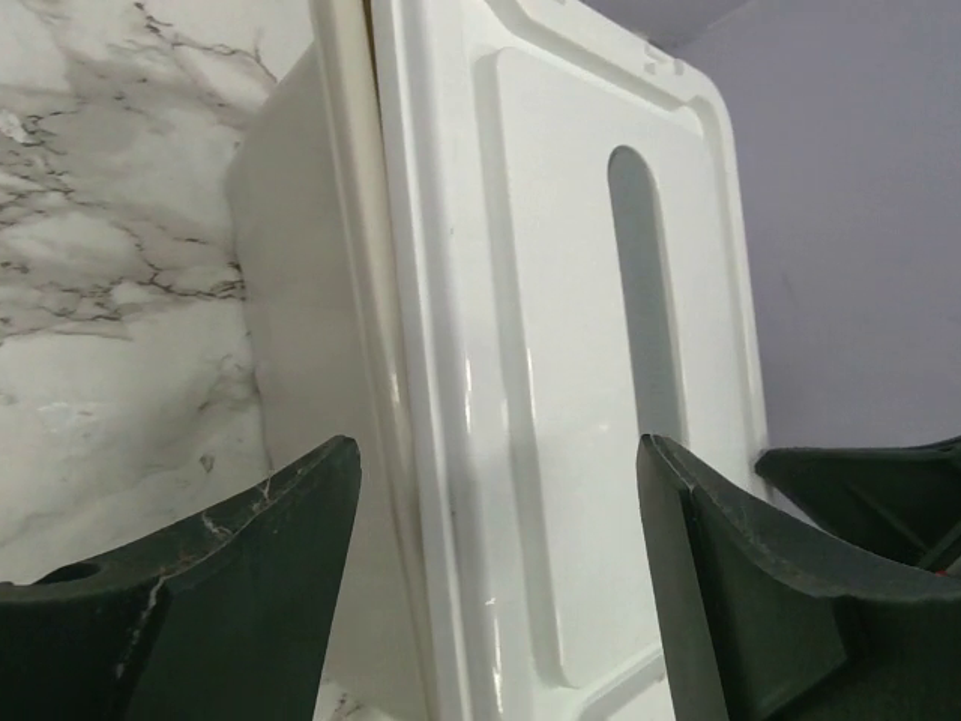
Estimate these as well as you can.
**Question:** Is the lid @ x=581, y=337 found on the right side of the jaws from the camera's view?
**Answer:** Yep.

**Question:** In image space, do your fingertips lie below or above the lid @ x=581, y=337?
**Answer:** Below.

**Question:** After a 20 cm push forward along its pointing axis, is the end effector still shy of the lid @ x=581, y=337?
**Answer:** Nope.

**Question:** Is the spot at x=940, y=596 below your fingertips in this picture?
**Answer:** Yep.

